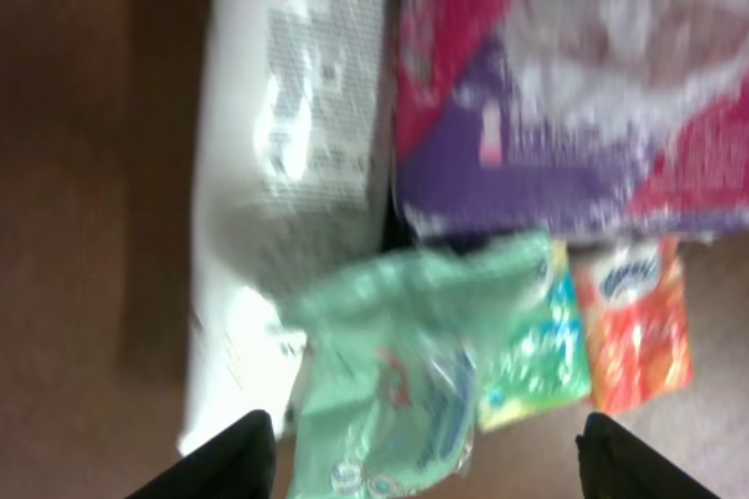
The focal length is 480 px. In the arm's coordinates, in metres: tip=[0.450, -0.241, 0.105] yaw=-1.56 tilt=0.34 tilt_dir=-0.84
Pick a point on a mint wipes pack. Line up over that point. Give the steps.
Mint wipes pack: at (410, 320)
Where the gripper would land: (381, 342)
Offset right in the image ≈ 0.010 m
Offset up in the image ≈ 0.005 m
Image right, in the arm's axes = (cos(yaw), sin(yaw)) = (cos(-1.56), sin(-1.56)) = (0.011, -1.000)
Image up, in the arm's axes = (-sin(yaw), cos(yaw)) = (1.000, 0.011)
Move = offset right × image right + offset up × image up = 0.010 × (0.011, -1.000) + 0.005 × (1.000, 0.011) = (0.005, -0.010) m
New position = tip + move = (0.450, -0.241) + (0.005, -0.010) = (0.455, -0.251) m
Length of the move = √(0.005² + (-0.010)²) = 0.011 m
Lined up before the move (within 0.02 m)? 0.011 < 0.02, so yes
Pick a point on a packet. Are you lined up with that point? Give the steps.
Packet: at (629, 278)
Where the gripper would land: (381, 342)
Offset right in the image ≈ 0.112 m
Offset up in the image ≈ 0.005 m
Image right, in the arm's axes = (cos(yaw), sin(yaw)) = (cos(-1.56), sin(-1.56)) = (0.011, -1.000)
Image up, in the arm's axes = (-sin(yaw), cos(yaw)) = (1.000, 0.011)
Move = offset right × image right + offset up × image up = 0.112 × (0.011, -1.000) + 0.005 × (1.000, 0.011) = (0.006, -0.112) m
New position = tip + move = (0.450, -0.241) + (0.006, -0.112) = (0.456, -0.353) m
Length of the move = √(0.006² + (-0.112)²) = 0.112 m
Lined up (within 0.02 m)? 0.112 ≥ 0.02, so no
